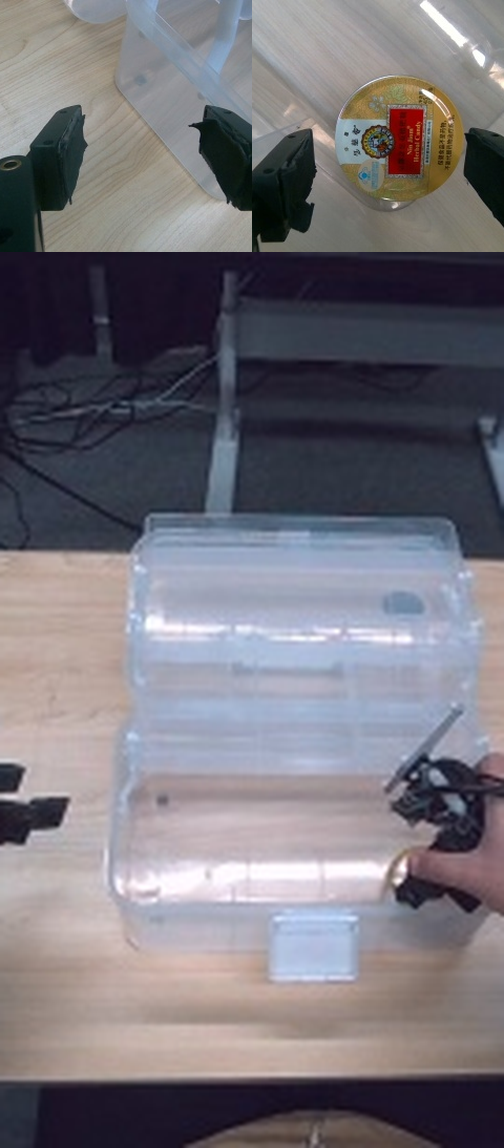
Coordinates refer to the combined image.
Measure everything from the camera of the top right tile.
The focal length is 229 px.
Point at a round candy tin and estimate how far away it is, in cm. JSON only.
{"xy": [400, 138], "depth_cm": 12.3}
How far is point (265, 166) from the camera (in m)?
0.069
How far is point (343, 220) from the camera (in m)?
0.158
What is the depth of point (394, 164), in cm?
12.5
